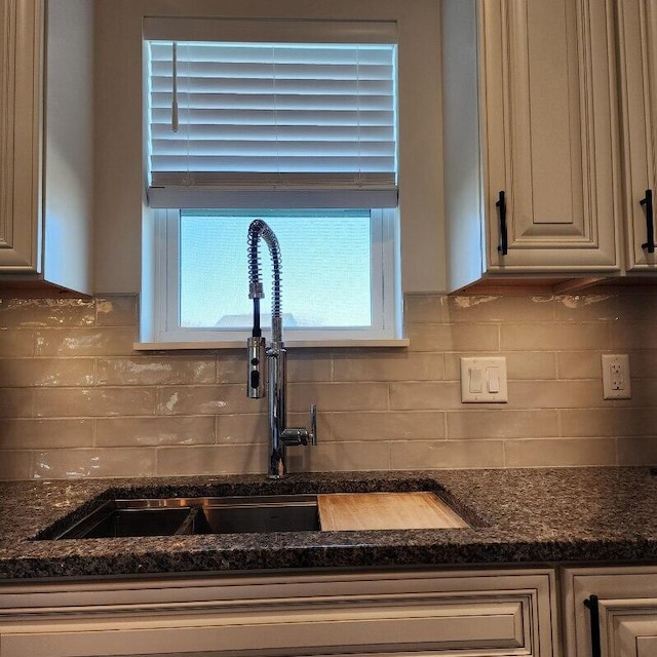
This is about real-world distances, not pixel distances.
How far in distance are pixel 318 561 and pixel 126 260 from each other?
0.94 m

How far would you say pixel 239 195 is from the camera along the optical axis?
1.50m

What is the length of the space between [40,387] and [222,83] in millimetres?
947

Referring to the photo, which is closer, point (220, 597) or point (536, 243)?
point (220, 597)

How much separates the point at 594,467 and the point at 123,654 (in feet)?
3.81

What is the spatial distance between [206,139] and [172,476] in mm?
914

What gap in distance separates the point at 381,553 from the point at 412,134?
110 cm

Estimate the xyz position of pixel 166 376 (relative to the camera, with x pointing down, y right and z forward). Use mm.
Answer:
(122, -413, 1388)

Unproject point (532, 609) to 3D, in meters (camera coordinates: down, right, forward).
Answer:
(0.44, 0.32, 0.86)

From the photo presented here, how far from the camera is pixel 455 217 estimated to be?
137 centimetres

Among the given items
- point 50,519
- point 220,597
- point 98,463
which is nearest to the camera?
point 220,597

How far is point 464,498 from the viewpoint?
3.65 feet

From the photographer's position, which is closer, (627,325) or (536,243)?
(536,243)

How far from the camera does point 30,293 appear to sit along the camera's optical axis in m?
1.35

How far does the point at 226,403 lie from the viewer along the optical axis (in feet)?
4.57

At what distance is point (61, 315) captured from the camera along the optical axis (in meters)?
1.37

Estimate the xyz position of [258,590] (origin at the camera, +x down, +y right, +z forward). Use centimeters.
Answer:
(40, -11, 84)

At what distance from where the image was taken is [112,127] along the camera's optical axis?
1.44 metres

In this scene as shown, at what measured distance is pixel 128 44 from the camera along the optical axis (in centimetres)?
145

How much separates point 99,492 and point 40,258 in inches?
20.9

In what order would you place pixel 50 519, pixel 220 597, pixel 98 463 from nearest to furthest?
pixel 220 597, pixel 50 519, pixel 98 463

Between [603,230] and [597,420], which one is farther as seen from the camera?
[597,420]

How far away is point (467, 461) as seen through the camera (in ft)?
4.61
